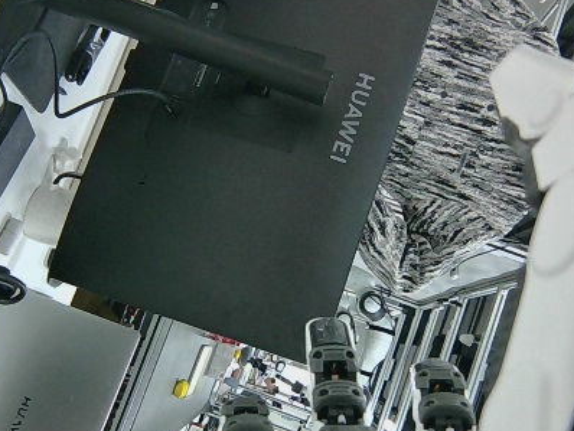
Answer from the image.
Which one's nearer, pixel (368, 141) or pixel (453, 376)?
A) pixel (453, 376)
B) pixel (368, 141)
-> A)
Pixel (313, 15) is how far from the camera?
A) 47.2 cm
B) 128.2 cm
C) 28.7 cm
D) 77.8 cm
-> D)
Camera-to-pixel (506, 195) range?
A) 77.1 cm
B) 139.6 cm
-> B)
